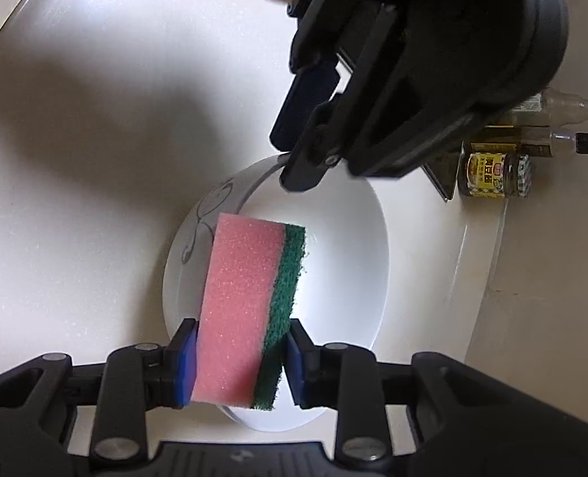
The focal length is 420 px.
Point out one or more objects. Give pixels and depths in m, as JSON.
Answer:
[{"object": "sponge", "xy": [248, 308], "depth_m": 0.131}]

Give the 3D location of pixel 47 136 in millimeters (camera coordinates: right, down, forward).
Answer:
(-126, -53, 188)

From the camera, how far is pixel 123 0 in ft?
0.67

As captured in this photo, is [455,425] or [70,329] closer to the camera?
[455,425]

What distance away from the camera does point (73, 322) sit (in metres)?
0.21

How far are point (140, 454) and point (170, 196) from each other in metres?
0.20

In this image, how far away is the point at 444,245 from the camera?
0.54 meters

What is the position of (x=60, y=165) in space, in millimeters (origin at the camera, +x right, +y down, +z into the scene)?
(-122, -38, 196)

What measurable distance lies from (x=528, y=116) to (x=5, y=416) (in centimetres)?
67.1

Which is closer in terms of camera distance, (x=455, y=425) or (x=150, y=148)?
(x=455, y=425)

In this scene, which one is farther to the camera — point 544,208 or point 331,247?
point 544,208

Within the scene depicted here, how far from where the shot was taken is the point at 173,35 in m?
0.23

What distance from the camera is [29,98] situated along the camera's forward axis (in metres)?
0.18

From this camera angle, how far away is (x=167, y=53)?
23.1 cm

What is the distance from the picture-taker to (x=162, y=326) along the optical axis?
10.09 inches

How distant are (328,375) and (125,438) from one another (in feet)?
0.18

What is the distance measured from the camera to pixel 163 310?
0.23 m

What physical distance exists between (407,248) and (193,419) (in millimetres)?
301
